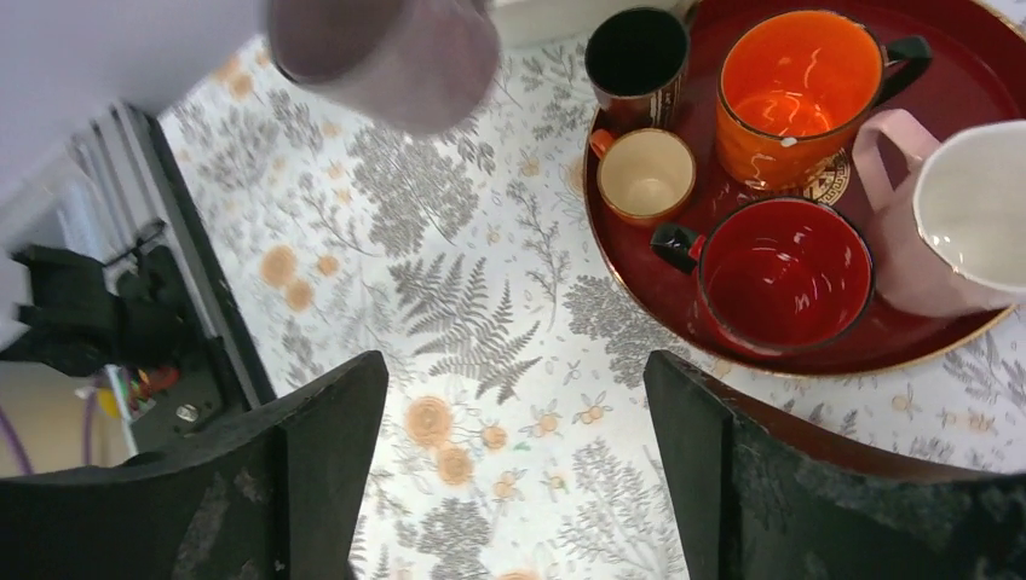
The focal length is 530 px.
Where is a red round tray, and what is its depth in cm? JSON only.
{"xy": [678, 294], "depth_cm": 38.1}
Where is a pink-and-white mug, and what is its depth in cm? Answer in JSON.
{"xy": [956, 218], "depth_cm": 24.8}
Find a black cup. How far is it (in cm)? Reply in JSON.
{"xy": [634, 53], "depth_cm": 36.5}
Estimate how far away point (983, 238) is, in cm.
24.4
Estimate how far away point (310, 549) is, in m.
0.096
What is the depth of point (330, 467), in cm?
10.6
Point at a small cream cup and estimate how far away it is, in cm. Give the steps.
Position in the image: (647, 175)
Edges: (605, 201), (688, 148)
Span in pixels = √((688 - 605)² + (201 - 148)²) = 98 px
Actual span ≈ 6.4 cm
Depth = focal length · actual span / span in pixels = 530 · 6.4 / 98 = 34.6 cm
